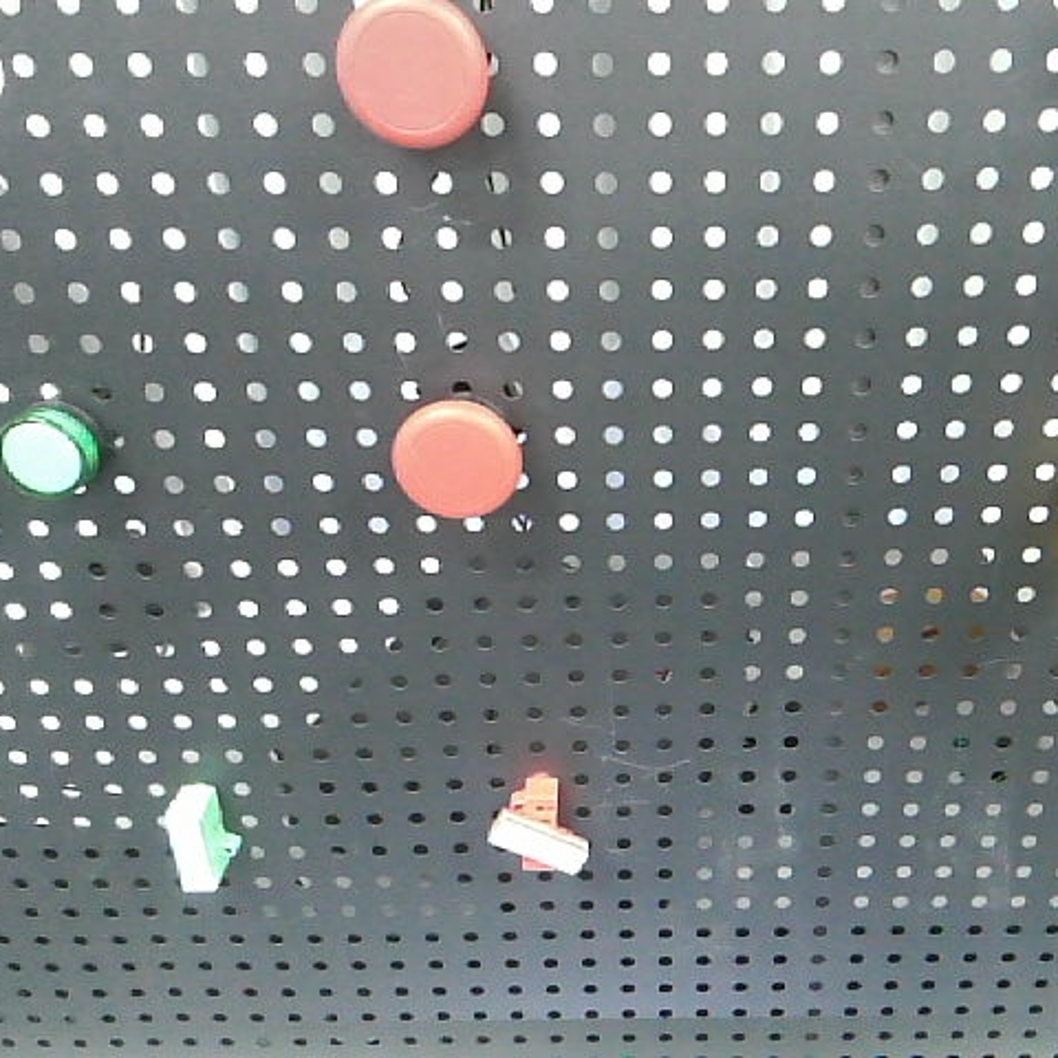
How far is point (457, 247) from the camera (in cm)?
32.2
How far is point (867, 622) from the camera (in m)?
0.38
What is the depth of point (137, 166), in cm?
31.1
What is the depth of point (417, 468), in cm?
32.6
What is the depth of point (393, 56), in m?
0.28
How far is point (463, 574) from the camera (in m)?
0.37
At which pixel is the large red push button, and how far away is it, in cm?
(417, 76), 28.0 cm
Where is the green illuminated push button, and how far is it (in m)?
(49, 450), 0.333 m
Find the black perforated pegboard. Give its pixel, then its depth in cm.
(774, 527), 36.6 cm
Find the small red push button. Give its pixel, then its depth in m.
(455, 459), 0.326 m
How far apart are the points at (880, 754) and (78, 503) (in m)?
0.29
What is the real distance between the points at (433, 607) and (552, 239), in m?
0.13
